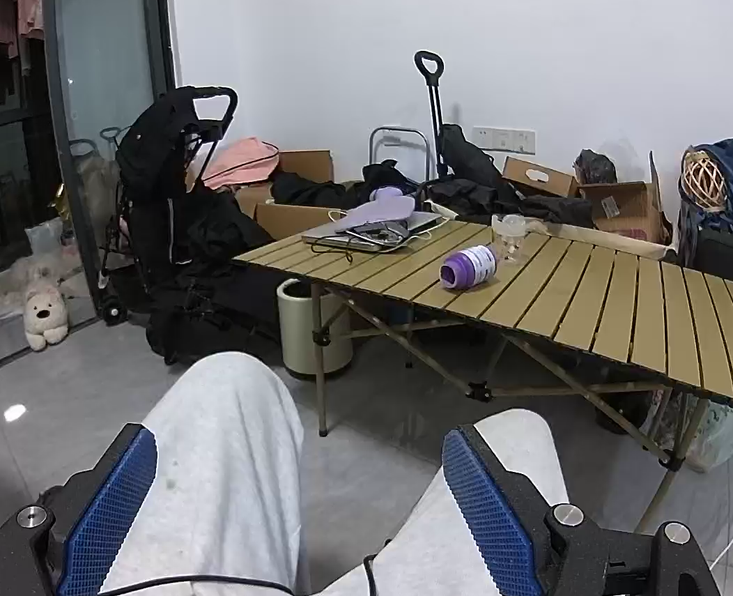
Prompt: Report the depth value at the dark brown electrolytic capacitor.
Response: I don't see a dark brown electrolytic capacitor.

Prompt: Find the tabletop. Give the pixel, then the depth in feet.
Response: (619,297), 2.2 ft

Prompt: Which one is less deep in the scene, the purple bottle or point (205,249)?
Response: the purple bottle

